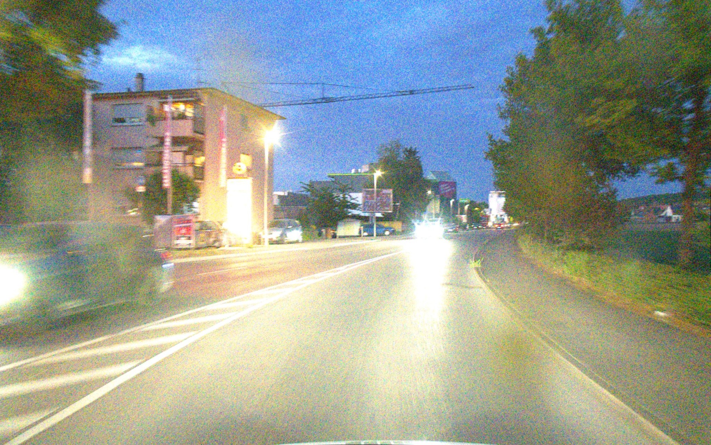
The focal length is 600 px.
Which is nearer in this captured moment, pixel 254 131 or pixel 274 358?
pixel 274 358

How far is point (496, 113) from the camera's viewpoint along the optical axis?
24.2m

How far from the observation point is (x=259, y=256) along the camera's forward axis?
2464cm

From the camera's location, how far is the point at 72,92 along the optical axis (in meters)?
16.0

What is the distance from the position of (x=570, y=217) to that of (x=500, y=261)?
2975 mm

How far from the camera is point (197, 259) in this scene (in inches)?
879

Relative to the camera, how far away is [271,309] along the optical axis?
32.5ft

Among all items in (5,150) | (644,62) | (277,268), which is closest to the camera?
(644,62)

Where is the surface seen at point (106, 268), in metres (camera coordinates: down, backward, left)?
(0.72, -9.12, 3.89)

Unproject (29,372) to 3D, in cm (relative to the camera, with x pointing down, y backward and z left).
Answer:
(139, -572, 317)

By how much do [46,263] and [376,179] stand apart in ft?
216

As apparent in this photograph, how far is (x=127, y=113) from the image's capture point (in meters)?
42.5

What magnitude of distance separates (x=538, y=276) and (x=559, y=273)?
0.80 meters

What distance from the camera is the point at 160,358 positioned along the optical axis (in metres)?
6.28

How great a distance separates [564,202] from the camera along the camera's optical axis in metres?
20.8

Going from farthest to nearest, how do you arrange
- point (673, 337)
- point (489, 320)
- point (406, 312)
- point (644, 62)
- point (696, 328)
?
point (644, 62) > point (406, 312) > point (489, 320) > point (696, 328) > point (673, 337)

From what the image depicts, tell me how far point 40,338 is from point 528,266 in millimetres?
13424

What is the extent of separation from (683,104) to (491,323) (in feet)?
22.3

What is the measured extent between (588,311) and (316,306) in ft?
14.5

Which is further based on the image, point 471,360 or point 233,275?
point 233,275

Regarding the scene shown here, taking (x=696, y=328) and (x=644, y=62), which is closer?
(x=696, y=328)

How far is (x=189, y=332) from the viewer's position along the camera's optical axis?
7781 millimetres

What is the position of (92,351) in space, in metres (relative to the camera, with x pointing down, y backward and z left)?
(1.40, -6.66, 3.00)
